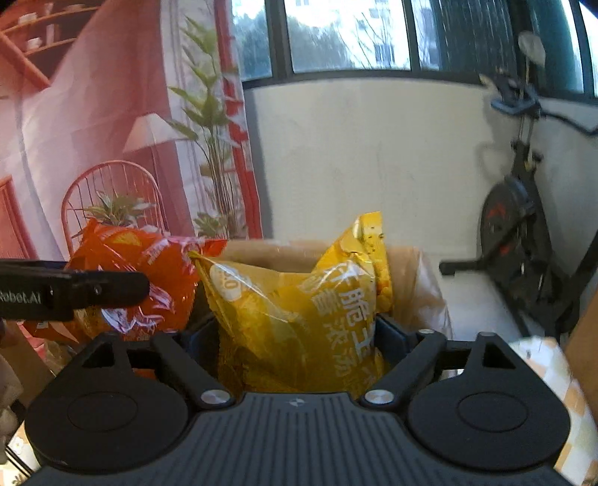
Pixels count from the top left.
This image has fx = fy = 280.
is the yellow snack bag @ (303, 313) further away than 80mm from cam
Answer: yes
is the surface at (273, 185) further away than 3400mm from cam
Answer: no
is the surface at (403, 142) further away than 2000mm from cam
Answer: no
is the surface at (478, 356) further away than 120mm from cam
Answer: no
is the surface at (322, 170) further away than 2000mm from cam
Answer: no
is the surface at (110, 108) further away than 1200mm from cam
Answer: no
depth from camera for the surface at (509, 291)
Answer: Close to 1007mm.
